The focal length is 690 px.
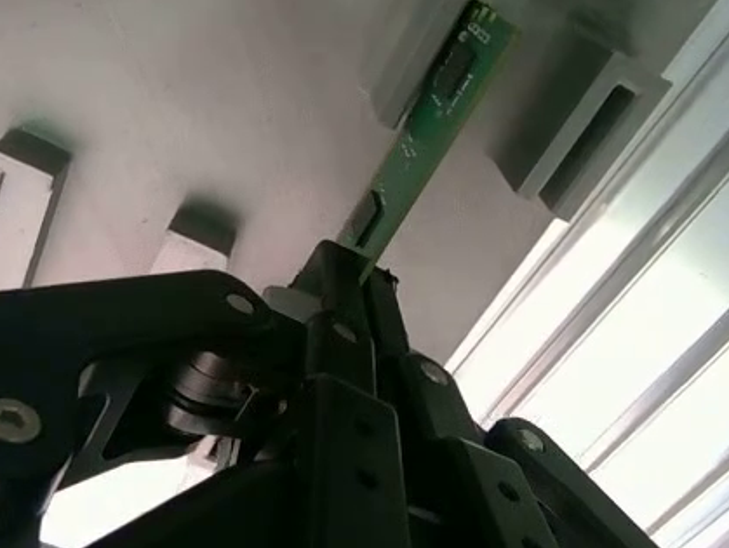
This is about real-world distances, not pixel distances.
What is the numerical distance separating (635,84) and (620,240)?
0.200ft

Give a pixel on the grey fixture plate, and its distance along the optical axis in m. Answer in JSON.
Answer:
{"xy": [181, 68], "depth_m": 0.165}

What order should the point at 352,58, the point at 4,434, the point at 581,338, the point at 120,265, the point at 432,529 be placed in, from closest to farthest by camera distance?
the point at 4,434, the point at 432,529, the point at 352,58, the point at 120,265, the point at 581,338

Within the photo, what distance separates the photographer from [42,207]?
170 mm

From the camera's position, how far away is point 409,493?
0.109 m

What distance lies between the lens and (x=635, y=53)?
0.171m

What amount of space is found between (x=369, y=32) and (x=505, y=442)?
9.8 cm

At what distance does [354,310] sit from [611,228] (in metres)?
0.093

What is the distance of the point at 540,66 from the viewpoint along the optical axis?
0.170 m

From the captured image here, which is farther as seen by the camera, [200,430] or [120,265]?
[120,265]

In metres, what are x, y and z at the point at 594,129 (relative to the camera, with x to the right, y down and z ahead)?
(0.049, -0.031, 0.157)

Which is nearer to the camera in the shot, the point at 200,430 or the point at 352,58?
the point at 200,430

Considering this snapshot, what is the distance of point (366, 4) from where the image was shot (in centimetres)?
16.1

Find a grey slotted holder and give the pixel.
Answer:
(402, 33)

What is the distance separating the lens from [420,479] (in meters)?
0.107

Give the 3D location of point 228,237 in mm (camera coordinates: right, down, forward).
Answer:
(-37, -10, 184)

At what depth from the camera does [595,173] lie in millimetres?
158

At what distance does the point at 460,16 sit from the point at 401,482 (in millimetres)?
98

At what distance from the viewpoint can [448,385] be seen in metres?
0.132
